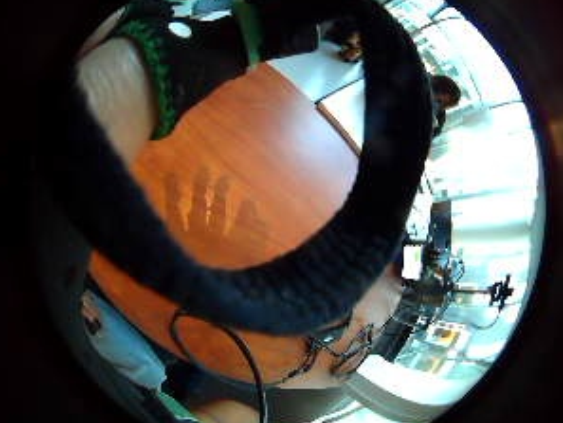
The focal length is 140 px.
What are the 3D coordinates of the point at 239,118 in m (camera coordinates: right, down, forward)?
(-0.080, -0.175, 0.233)

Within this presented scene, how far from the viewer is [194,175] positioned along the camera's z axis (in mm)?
202

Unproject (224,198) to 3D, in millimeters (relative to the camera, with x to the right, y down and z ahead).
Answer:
(-90, -21, 218)

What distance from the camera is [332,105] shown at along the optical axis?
1.010 ft

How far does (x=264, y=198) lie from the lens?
0.791 ft

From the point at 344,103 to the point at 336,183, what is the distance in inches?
10.27

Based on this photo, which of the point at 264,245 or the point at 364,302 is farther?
the point at 364,302

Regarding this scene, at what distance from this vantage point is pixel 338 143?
1.035ft

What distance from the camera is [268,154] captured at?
0.249 metres

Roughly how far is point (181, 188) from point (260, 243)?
0.512 ft

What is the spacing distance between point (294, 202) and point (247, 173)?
0.322 feet

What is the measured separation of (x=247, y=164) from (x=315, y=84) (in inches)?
13.45

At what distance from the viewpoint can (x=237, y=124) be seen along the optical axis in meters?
0.231

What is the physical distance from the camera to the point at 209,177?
8.28 inches

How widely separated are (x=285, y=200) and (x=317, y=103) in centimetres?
28.8

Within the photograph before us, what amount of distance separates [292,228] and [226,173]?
14.8 cm

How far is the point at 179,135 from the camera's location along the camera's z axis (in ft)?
0.633

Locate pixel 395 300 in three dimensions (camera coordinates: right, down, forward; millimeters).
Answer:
(439, 352, 397)

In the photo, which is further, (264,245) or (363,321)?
(363,321)

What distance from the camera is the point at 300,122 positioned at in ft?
0.922
